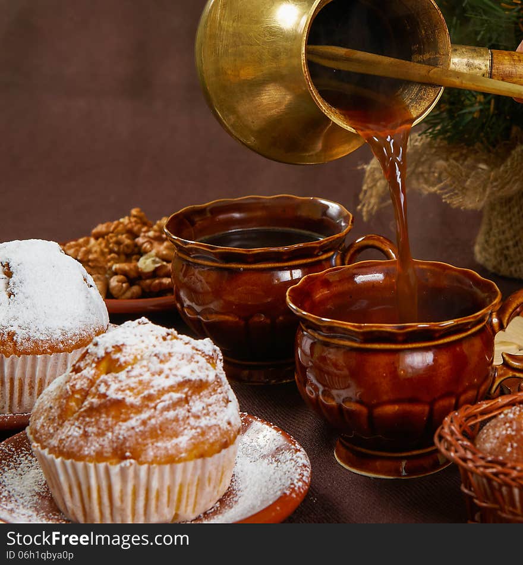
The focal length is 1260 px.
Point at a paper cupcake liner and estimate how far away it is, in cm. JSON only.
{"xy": [136, 487], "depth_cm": 43.7}
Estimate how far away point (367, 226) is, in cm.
83.0
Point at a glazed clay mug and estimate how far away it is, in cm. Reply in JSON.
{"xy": [252, 273], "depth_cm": 53.7}
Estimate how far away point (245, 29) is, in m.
0.53
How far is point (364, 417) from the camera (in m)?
0.47
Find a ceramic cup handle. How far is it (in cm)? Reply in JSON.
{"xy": [369, 245], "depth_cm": 55.7}
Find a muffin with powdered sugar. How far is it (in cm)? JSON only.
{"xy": [138, 429], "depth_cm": 43.5}
